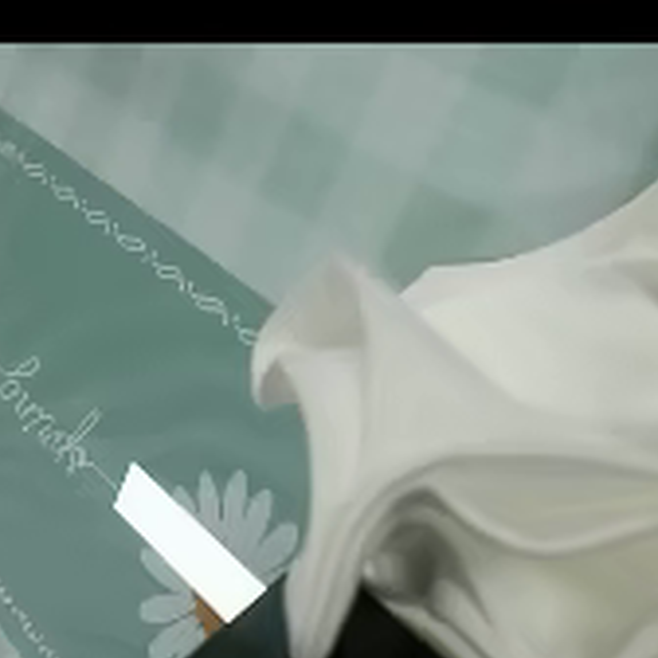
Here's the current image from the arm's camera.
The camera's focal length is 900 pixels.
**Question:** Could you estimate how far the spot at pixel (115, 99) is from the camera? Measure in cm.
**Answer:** 50.7 cm

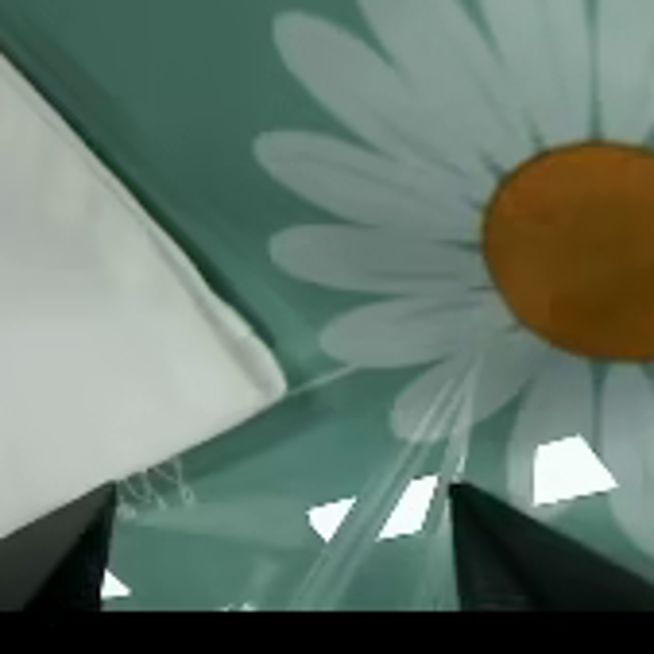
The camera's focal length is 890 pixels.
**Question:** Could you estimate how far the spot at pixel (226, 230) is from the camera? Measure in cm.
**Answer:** 19.3 cm

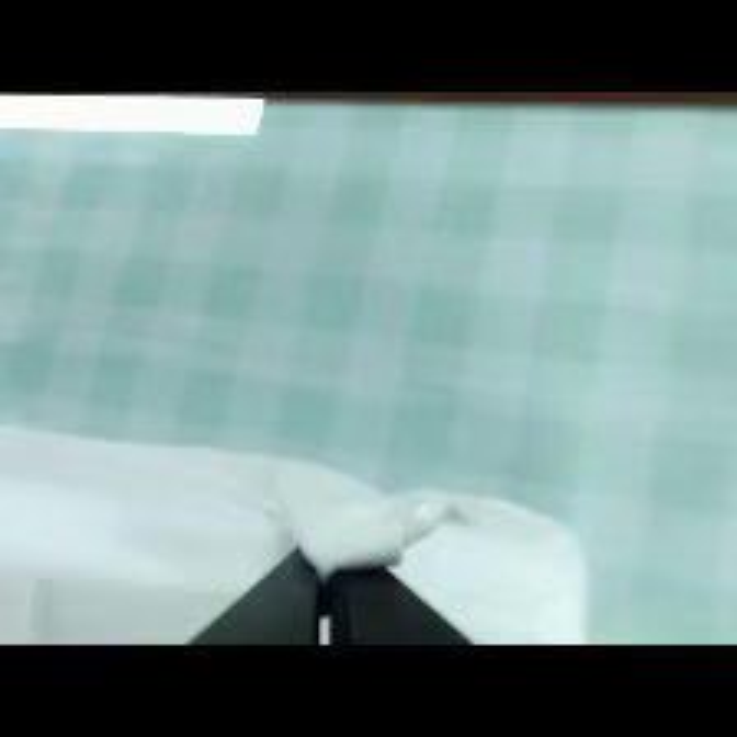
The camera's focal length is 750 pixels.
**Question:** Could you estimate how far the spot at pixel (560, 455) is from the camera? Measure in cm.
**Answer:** 45.9 cm

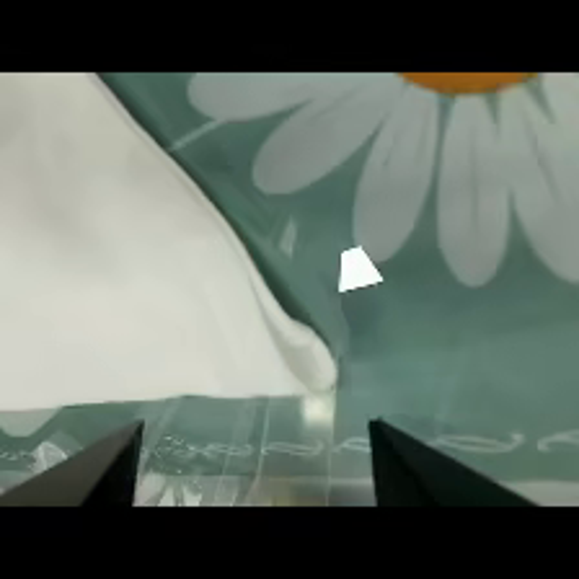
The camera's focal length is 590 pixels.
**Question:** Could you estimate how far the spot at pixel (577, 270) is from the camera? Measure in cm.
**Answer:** 15.2 cm

